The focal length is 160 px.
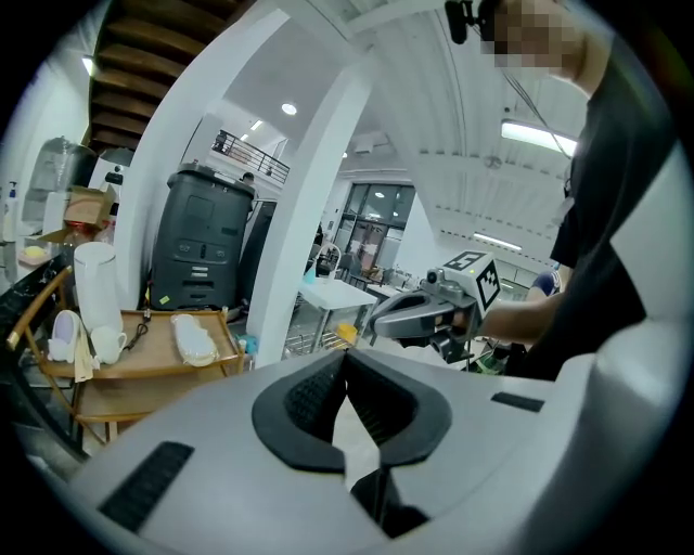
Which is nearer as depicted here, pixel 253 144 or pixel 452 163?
pixel 452 163

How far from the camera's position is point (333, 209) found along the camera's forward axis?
7.455 meters

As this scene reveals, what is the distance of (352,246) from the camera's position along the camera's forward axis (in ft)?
23.890

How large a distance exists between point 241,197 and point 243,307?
0.863 meters

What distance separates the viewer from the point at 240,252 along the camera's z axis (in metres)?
1.065

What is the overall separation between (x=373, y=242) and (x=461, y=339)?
6.836 metres

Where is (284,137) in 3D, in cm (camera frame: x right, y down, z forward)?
(-209.0, -476.4, 452.2)

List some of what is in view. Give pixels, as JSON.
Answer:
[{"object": "slippers", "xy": [196, 339]}]

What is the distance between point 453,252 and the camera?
476.7cm

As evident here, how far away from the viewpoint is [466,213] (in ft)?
10.210

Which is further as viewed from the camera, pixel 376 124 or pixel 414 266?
pixel 414 266

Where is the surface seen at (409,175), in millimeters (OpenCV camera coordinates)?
(1111, -1700, 2459)

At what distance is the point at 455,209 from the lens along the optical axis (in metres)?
3.220

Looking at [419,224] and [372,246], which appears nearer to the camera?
[419,224]

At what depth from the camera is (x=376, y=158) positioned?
5.307 meters

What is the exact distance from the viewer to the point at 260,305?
977mm

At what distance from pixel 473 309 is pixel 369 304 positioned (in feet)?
3.624

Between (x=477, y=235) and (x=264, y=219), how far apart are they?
15.924 feet
